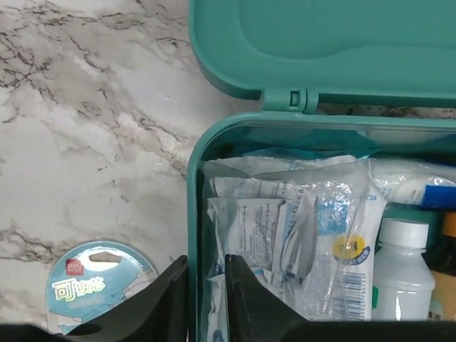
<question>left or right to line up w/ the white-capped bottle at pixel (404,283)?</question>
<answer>Right</answer>
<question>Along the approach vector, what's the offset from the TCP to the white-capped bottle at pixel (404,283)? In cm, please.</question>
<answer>3.0 centimeters</answer>
